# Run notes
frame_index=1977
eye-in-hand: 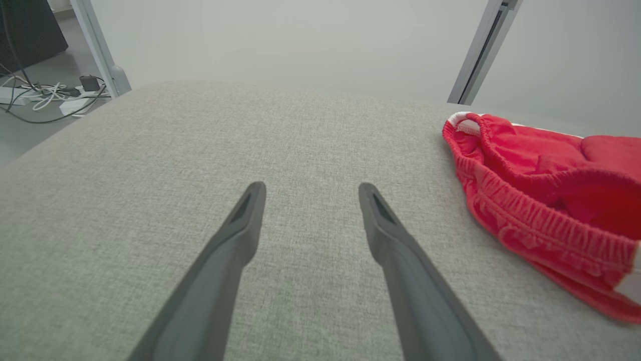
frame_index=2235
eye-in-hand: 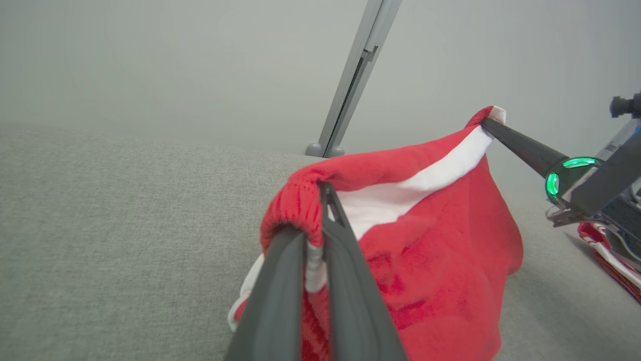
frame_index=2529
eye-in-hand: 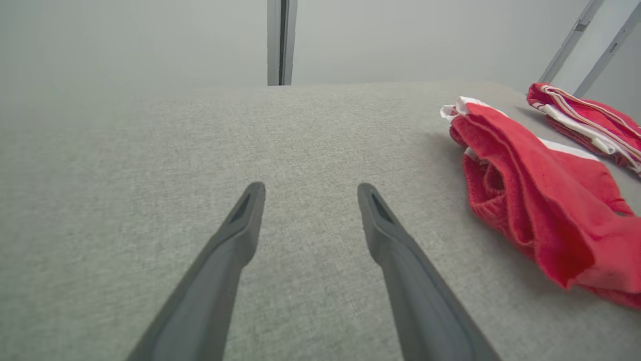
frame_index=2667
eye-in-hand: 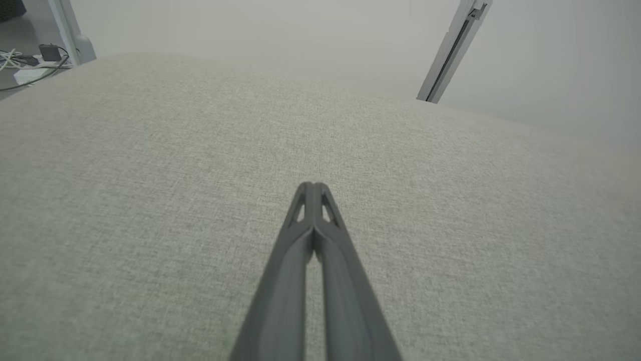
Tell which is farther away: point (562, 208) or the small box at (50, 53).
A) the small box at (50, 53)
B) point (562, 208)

A) the small box at (50, 53)

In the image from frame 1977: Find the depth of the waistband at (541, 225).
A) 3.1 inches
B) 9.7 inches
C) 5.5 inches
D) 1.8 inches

C) 5.5 inches

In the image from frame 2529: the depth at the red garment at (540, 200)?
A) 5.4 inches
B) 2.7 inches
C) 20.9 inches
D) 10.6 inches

A) 5.4 inches

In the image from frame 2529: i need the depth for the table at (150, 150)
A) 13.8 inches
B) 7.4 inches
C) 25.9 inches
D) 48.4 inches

B) 7.4 inches

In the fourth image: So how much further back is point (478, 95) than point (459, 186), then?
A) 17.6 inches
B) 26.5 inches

A) 17.6 inches

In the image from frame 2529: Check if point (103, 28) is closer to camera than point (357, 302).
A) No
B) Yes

A) No

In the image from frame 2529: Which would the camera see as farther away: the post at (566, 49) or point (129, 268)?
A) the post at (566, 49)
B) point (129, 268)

A) the post at (566, 49)

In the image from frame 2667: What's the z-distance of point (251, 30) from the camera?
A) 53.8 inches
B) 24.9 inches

B) 24.9 inches

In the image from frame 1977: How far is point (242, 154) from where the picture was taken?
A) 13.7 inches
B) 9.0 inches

B) 9.0 inches

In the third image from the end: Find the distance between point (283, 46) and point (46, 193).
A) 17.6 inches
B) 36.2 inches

A) 17.6 inches

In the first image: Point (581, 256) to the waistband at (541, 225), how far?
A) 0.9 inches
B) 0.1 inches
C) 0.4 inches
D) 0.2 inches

A) 0.9 inches

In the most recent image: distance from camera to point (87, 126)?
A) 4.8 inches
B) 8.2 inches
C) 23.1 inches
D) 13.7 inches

B) 8.2 inches

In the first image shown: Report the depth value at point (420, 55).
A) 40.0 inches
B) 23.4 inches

B) 23.4 inches

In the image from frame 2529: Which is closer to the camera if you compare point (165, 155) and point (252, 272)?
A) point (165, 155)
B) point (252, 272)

B) point (252, 272)

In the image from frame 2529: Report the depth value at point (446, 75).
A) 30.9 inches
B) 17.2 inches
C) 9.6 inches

A) 30.9 inches

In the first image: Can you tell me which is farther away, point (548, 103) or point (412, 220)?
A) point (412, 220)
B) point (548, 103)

B) point (548, 103)

